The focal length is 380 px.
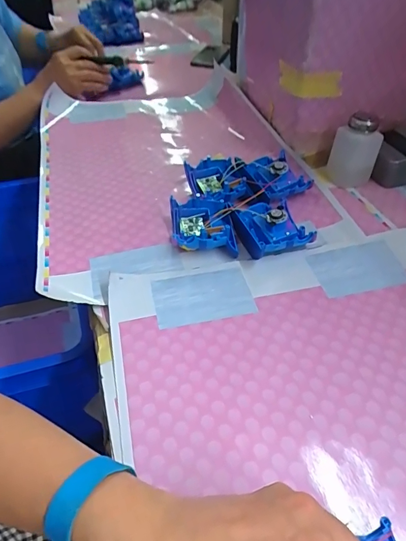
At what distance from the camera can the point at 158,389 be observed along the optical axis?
34.5 centimetres

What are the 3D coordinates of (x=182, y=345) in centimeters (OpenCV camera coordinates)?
(-2.0, 7.5, 37.9)

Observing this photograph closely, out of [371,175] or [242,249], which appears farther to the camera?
[371,175]

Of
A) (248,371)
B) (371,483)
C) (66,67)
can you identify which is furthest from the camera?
(66,67)

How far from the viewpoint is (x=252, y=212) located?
1.649 feet

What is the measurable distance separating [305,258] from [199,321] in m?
0.163

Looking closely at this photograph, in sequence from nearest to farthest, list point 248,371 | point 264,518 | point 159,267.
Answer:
point 264,518 < point 248,371 < point 159,267

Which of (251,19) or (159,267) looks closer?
(159,267)

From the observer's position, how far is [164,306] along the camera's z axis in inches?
16.31

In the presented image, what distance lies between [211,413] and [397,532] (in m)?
0.158

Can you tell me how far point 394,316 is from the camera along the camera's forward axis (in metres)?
0.409

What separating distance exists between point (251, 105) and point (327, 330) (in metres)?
0.514

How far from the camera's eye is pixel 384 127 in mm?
619

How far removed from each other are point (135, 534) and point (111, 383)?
179 millimetres

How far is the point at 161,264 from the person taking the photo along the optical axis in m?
0.461

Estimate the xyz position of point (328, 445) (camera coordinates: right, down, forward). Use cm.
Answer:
(10.4, 14.6, 31.1)

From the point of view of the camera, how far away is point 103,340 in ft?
1.283

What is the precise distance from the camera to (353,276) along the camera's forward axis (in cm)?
44.9

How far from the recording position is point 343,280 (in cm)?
44.4

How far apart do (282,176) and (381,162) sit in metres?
0.161

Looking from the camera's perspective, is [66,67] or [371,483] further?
[66,67]

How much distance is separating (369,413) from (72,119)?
0.715 metres

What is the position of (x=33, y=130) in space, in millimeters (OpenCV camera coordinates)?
(-403, -332, 902)
